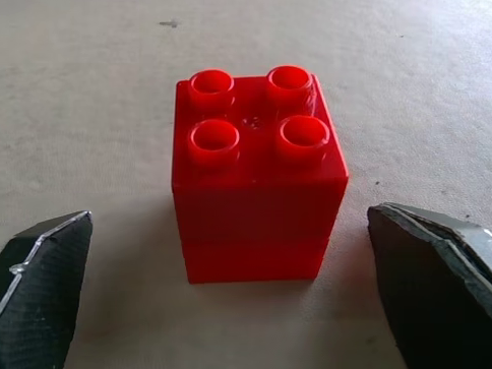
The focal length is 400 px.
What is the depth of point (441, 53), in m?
0.15
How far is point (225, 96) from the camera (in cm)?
8.6
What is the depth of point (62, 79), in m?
0.16
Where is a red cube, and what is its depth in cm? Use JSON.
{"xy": [257, 176], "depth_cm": 7.5}
